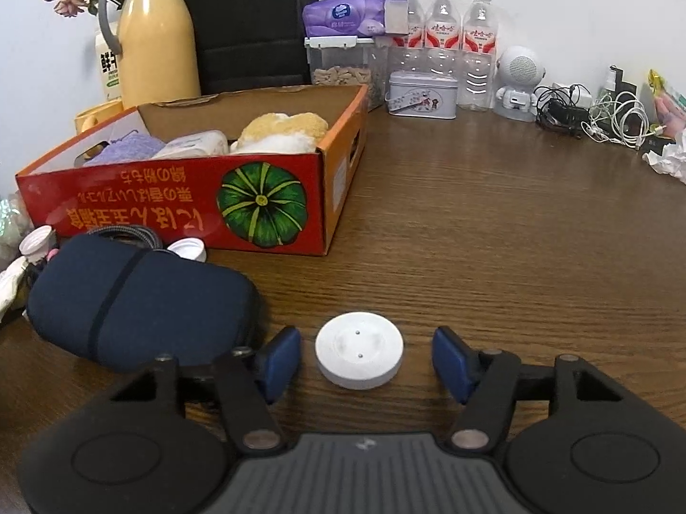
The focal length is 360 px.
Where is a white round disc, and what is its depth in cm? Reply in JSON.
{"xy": [359, 347], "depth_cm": 15.7}
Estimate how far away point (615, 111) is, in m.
0.484
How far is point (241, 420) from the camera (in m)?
0.061
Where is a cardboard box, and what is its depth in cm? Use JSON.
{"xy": [253, 203], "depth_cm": 20.4}
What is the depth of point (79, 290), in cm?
13.5
